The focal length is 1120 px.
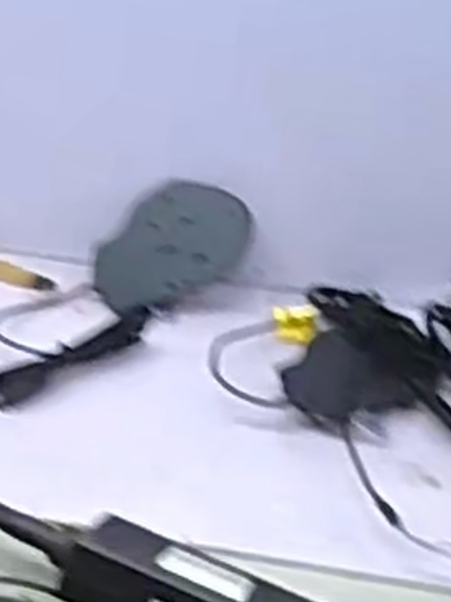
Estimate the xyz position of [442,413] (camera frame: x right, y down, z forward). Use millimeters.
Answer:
(124, 64, 653)

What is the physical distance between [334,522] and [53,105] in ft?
1.196

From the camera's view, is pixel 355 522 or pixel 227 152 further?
pixel 227 152

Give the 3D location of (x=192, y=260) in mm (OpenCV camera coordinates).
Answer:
(-22, -26, 725)

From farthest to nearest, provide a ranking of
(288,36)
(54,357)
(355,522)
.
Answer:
1. (288,36)
2. (54,357)
3. (355,522)

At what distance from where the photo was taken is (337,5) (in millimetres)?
773

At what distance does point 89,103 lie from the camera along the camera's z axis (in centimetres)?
79.7

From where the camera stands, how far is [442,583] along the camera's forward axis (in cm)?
56.3

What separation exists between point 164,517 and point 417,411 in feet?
0.520

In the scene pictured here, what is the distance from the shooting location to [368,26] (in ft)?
2.529

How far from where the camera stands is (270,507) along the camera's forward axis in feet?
2.043

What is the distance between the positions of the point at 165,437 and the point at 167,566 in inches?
6.28

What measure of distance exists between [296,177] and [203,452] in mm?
237

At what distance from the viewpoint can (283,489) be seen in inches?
24.75

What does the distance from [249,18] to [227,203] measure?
0.150 meters

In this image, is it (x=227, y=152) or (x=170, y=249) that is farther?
(x=227, y=152)

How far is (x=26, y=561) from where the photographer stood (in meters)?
0.558

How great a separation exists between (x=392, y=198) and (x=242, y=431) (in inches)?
8.47

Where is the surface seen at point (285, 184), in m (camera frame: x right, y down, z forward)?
(0.042, -0.083, 0.793)

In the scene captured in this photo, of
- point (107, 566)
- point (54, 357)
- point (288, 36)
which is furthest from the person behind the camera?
point (288, 36)

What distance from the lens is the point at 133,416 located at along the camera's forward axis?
0.659m

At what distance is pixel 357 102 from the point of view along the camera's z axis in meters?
0.780
